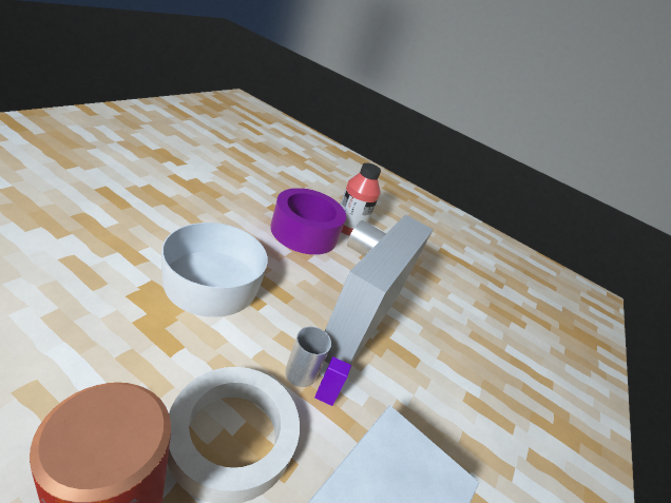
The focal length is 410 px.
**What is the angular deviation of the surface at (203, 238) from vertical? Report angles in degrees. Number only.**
4

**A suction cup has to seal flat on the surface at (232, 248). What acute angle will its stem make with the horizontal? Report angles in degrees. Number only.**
6

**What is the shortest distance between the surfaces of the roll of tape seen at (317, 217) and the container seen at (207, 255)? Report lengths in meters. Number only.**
0.077

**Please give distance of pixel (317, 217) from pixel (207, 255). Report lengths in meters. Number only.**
0.202

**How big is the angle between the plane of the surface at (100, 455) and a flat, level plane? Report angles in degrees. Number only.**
0

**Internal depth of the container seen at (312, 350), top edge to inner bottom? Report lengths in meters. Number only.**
0.048

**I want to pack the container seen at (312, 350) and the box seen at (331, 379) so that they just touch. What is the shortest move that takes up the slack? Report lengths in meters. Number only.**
0.006

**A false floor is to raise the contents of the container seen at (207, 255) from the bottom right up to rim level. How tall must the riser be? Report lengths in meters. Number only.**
0.044

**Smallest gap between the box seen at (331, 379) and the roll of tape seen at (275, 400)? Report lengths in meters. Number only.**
0.034

